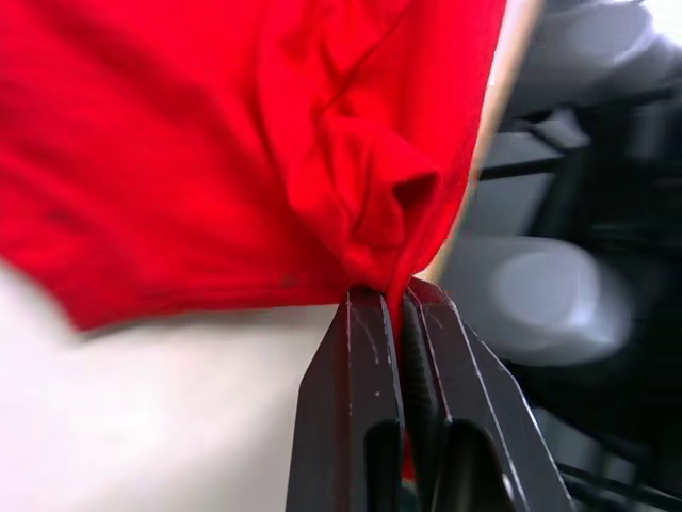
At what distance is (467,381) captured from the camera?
0.199 ft

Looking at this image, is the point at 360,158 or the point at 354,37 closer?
the point at 360,158

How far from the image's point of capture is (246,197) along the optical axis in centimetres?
11.0

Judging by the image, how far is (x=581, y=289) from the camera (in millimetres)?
275

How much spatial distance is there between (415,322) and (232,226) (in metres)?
0.059

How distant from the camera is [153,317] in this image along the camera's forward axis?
10.5 centimetres

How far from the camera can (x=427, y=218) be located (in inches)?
3.18

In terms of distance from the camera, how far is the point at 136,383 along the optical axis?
108mm

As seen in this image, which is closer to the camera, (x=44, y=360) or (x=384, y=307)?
(x=384, y=307)

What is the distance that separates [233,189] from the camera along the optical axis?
11.1 centimetres

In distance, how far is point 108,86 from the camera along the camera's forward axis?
11.0 cm

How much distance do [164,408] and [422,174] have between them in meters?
0.088

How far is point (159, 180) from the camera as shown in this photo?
4.35 inches

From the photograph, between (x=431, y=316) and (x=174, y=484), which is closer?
(x=431, y=316)

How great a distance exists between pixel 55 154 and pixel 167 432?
0.252 feet

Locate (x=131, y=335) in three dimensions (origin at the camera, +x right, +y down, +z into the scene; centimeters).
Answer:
(-5.4, 2.0, 10.7)

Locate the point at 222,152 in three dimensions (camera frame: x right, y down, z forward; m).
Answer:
(-0.032, -0.027, 0.112)

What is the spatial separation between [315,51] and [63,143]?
0.073 m

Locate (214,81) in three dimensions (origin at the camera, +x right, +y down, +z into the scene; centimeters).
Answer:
(-3.4, -4.7, 11.3)

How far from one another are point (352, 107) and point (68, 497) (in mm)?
124

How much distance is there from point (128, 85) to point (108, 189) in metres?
0.029
